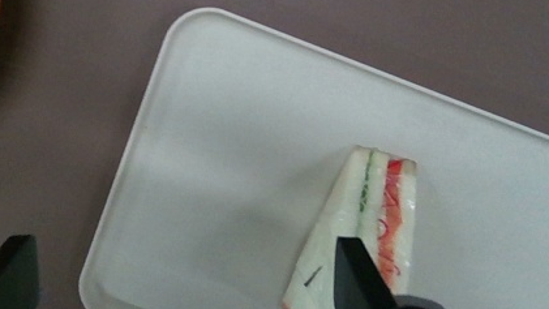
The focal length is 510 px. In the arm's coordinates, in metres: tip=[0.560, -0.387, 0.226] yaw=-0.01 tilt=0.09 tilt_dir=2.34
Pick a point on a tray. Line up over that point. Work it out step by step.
Tray: pixel (224, 179)
Where the gripper would land: (228, 120)
Offset right in the picture ~ -0.004 m
Offset up in the picture ~ -0.046 m
Picture right, in the arm's axes = (cos(yaw), sin(yaw)) = (cos(-0.01), sin(-0.01)) = (1.000, -0.010)
Picture up, in the arm's axes = (-sin(yaw), cos(yaw)) = (0.010, 1.000)
Move = offset right * picture right + offset up * picture up = -0.004 * (1.000, -0.010) + (-0.046) * (0.010, 1.000) = (-0.004, -0.046) m
Target = tip + move = (0.560, -0.387) + (-0.004, -0.046) = (0.556, -0.433) m
Length of the move = sqrt((-0.004)**2 + (-0.046)**2) = 0.046 m
Lined up before moving (within 0.02 m)? 0.046 >= 0.02, so no
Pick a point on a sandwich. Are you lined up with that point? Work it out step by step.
Sandwich: pixel (365, 205)
Where the gripper would land: (228, 120)
Offset right in the picture ~ 0.096 m
Offset up in the picture ~ -0.053 m
Picture right, in the arm's axes = (cos(yaw), sin(yaw)) = (cos(-0.01), sin(-0.01)) = (1.000, -0.010)
Picture up, in the arm's axes = (-sin(yaw), cos(yaw)) = (0.010, 1.000)
Move = offset right * picture right + offset up * picture up = 0.096 * (1.000, -0.010) + (-0.053) * (0.010, 1.000) = (0.095, -0.054) m
Target = tip + move = (0.560, -0.387) + (0.095, -0.054) = (0.655, -0.441) m
Length of the move = sqrt(0.095**2 + (-0.054)**2) = 0.109 m
Lined up (within 0.02 m)? 0.109 >= 0.02, so no
